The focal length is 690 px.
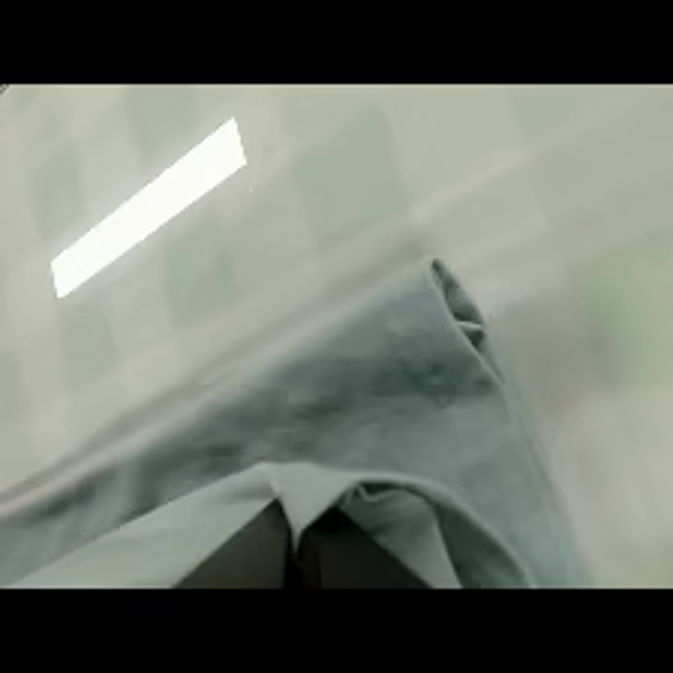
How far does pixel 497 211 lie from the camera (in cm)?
20.2

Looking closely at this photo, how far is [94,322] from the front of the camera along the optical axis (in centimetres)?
31.6

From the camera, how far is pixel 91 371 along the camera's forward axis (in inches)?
12.49

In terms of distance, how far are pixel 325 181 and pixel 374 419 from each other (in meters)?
0.084

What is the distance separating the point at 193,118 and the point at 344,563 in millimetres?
200

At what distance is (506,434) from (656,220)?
0.069 meters

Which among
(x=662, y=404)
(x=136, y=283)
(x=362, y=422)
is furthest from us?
(x=136, y=283)

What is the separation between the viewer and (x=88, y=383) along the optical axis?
1.045ft

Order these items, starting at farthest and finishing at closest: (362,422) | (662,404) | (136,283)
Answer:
(136,283)
(362,422)
(662,404)

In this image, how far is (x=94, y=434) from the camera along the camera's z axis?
314mm

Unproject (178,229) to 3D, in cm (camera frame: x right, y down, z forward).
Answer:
(-4.6, -6.0, 28.3)

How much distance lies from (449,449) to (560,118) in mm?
99

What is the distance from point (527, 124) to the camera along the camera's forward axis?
197 millimetres

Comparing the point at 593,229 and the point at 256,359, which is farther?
the point at 256,359

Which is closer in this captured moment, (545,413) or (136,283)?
(545,413)

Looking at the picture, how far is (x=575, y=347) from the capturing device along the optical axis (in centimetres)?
18.9

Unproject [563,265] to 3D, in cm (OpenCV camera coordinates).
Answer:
(7.5, -3.0, 19.0)

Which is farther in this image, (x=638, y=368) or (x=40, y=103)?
(x=40, y=103)

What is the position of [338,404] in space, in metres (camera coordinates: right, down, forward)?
(0.016, 0.010, 0.235)

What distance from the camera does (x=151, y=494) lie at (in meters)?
0.288

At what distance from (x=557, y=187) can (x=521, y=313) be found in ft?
0.118

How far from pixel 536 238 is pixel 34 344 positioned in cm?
24.9

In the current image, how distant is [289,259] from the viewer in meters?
0.248
